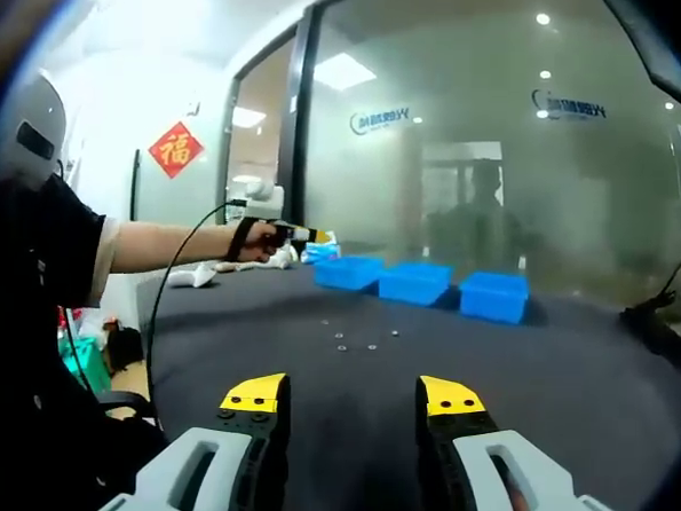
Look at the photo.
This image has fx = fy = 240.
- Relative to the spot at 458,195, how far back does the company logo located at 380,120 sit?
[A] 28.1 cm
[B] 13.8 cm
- B
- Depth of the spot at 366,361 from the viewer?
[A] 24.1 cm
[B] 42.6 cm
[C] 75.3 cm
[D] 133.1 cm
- A
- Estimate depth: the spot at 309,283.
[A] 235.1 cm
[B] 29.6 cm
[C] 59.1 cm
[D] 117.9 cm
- C
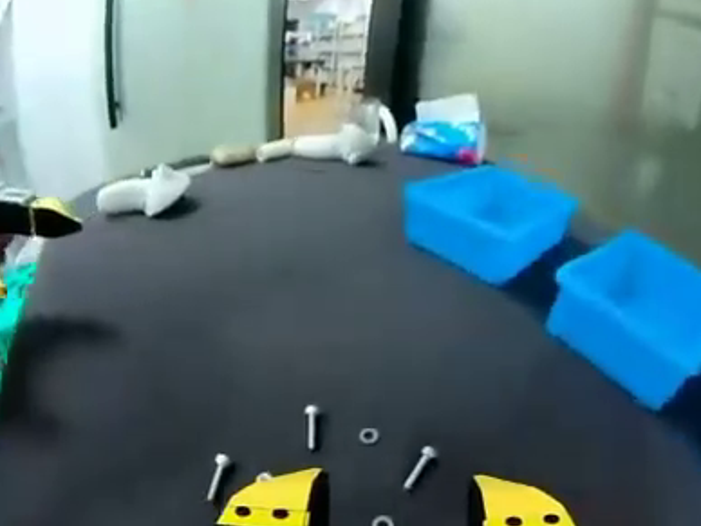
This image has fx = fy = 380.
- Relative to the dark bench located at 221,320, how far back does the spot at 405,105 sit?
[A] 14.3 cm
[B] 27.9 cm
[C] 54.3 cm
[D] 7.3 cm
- C
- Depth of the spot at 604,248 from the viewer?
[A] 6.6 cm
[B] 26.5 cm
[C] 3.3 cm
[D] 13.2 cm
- B
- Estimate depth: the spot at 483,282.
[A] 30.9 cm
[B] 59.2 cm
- A
